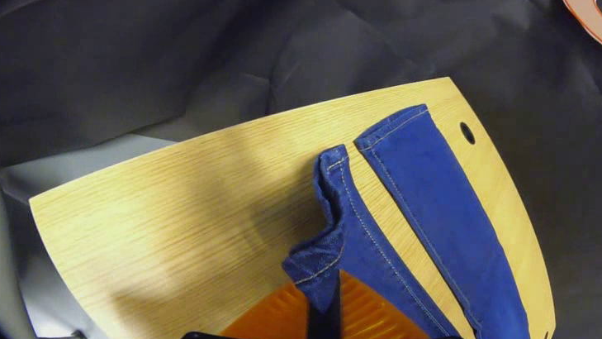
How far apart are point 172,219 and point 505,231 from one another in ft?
1.846

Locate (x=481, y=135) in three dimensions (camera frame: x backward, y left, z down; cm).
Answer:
(-53.5, -44.2, -9.4)

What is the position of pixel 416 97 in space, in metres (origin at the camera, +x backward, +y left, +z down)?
(-0.406, -0.196, -0.139)

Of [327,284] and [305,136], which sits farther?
[305,136]

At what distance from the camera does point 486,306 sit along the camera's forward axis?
0.275m

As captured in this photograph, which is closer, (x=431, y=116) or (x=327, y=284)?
(x=327, y=284)

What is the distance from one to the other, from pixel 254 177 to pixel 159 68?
557mm

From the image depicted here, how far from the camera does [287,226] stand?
0.205 m

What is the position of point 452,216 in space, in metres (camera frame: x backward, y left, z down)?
(-0.313, -0.204, 0.075)

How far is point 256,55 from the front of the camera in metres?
0.664

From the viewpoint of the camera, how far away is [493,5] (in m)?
0.366

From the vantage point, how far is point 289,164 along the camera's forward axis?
229mm

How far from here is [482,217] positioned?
0.360 m

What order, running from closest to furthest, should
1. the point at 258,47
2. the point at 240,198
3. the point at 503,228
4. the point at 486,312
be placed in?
1. the point at 240,198
2. the point at 486,312
3. the point at 503,228
4. the point at 258,47

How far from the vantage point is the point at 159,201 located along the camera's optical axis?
0.541 feet

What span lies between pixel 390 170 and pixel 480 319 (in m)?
0.294

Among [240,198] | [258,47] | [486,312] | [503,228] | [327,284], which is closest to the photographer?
[327,284]

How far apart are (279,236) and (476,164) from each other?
0.440 meters

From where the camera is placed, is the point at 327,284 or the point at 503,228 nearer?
the point at 327,284

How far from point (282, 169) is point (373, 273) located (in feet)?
0.440

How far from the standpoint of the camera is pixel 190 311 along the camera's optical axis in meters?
0.144

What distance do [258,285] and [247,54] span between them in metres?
0.676

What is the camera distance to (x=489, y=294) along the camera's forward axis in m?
0.288
